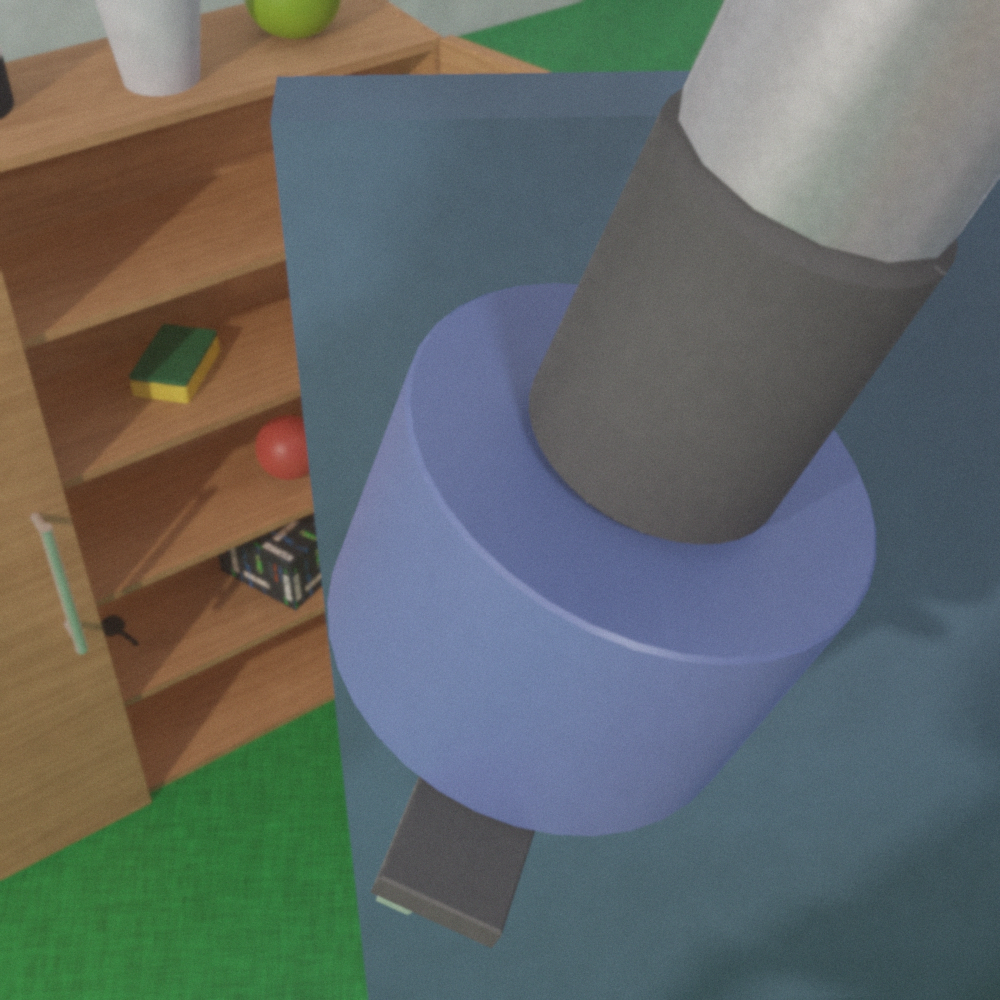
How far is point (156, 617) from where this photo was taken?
1474 mm

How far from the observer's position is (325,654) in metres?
1.639

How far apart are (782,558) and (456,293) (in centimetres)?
11.5

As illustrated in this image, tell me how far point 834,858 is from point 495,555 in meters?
0.319

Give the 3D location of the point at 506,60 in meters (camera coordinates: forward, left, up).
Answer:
(1.112, -0.005, 0.366)

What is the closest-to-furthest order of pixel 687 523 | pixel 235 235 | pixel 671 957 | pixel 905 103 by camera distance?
pixel 905 103
pixel 687 523
pixel 671 957
pixel 235 235

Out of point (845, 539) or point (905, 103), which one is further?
point (845, 539)

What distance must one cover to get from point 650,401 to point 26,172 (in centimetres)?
110.0

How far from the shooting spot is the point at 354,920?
1.387m

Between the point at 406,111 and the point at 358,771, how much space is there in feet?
0.714

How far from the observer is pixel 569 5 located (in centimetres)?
310.5

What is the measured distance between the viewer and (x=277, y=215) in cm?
121.9

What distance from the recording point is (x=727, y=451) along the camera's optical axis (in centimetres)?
18.5

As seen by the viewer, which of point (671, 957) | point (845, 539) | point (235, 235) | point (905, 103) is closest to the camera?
point (905, 103)

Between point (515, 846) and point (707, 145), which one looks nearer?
point (707, 145)

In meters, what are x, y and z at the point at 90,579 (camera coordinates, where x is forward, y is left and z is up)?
(1.304, 0.400, -0.078)

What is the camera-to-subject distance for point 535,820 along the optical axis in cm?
22.1

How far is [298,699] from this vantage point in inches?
62.49

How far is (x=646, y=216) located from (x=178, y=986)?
131.4cm

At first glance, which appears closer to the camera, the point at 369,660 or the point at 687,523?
the point at 687,523

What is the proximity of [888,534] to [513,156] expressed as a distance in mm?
152

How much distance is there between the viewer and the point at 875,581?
36.6 cm

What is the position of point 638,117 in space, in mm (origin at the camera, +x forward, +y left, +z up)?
(268, -28, 77)
